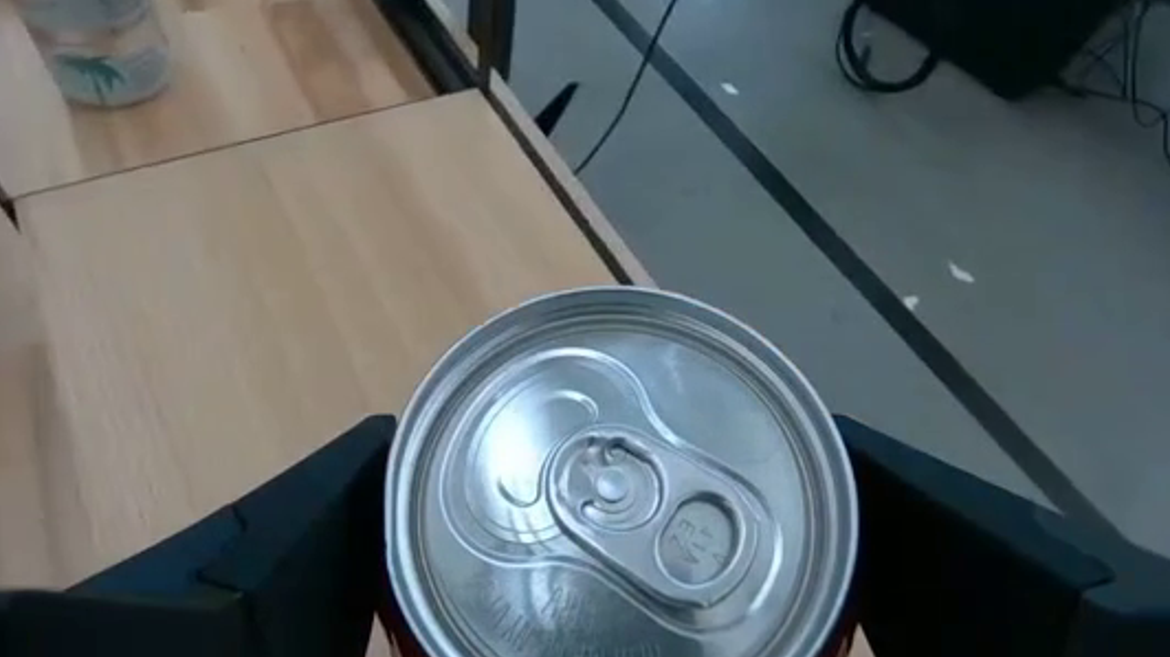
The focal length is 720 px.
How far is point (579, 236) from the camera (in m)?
0.298
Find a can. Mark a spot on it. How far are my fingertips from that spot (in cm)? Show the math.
Where the fingertips would meet: pixel (618, 441), depth ≈ 10.9 cm
Can: pixel (621, 495), depth ≈ 8.1 cm
Forward = object depth − fingertip depth = 8.1 − 10.9 = -2.8 cm
Right of the fingertips ≈ -0.2 cm
Down from the fingertips ≈ 0.1 cm
Total distance = √(forward² + right² + down²) = √((-2.8)² + (-0.2)² + 0.1²) = 2.8 cm
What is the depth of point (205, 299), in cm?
25.9
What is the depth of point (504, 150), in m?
0.322
